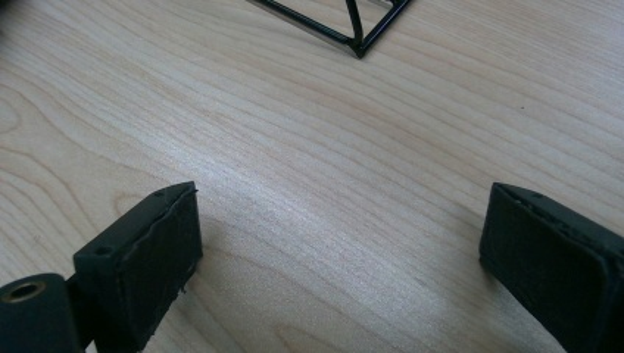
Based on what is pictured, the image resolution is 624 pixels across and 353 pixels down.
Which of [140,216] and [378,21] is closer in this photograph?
[140,216]

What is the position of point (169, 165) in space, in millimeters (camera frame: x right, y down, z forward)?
(-49, -4, 111)

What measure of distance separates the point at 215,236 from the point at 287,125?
0.151 feet

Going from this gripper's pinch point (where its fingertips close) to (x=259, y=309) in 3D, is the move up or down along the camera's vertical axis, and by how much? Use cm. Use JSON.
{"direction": "down", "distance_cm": 3.0}

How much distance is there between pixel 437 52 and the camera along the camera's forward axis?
5.16 inches

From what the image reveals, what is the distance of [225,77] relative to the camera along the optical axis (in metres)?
0.13

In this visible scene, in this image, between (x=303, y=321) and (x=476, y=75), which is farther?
(x=476, y=75)

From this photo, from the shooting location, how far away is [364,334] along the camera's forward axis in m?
0.09

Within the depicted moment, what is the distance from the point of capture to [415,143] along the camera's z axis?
113 millimetres

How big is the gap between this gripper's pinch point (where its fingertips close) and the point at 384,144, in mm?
26

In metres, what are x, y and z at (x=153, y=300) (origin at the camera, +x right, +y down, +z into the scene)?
(-0.033, 0.026, 0.066)

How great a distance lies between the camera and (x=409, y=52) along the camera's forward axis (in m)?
0.13

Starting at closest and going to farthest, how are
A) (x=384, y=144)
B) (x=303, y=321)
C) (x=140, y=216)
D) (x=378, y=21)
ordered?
1. (x=140, y=216)
2. (x=303, y=321)
3. (x=384, y=144)
4. (x=378, y=21)

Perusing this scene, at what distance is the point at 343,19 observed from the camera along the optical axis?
0.14 meters

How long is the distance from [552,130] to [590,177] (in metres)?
0.02

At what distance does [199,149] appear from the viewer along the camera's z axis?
113mm

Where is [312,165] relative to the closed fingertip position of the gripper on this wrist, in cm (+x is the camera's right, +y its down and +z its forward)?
(-0.8, -1.2, -0.2)

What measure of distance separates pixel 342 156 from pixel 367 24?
0.07 m

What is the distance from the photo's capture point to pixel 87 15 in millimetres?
143

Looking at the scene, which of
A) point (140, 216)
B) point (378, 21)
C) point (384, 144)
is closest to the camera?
point (140, 216)

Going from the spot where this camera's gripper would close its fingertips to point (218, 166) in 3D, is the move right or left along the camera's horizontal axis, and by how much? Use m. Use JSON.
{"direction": "left", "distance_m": 0.041}

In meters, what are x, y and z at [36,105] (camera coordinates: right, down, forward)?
(-0.106, -0.028, 0.123)

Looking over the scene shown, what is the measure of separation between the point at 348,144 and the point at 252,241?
47 mm

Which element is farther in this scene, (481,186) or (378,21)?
(378,21)

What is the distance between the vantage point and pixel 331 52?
13.1cm

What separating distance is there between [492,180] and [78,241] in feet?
0.45

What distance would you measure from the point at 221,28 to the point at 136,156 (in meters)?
0.07
